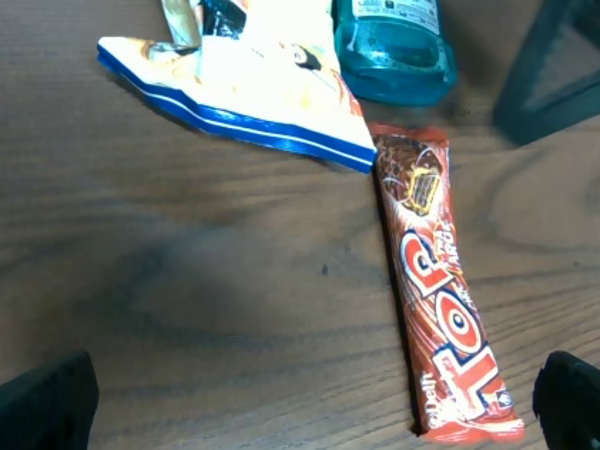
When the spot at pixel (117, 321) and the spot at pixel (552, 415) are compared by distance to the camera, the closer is the spot at pixel (552, 415).
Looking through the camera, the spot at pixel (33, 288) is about 20.0 centimetres away.
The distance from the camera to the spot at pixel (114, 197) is 22.3 centimetres.
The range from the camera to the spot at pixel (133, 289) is 21.0 centimetres.
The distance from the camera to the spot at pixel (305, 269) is 23.6 centimetres.
